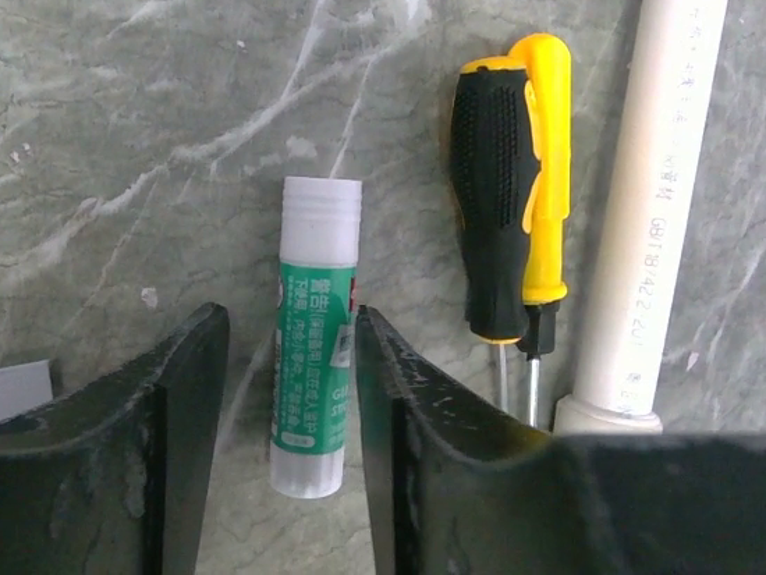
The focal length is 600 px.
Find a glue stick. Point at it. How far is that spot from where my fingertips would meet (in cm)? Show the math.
Where the fingertips would meet: at (288, 315), depth ≈ 14.9 cm
Glue stick: at (321, 199), depth ≈ 14.2 cm
Forward = object depth - fingertip depth = 14.2 - 14.9 = -0.7 cm
Right of the fingertips ≈ 0.8 cm
Down from the fingertips ≈ -2.8 cm
Straight-line distance = √(forward² + right² + down²) = √((-0.7)² + 0.8² + (-2.8)²) = 3.0 cm
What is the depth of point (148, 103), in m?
0.139
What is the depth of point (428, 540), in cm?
6.0
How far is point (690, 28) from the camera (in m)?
0.195
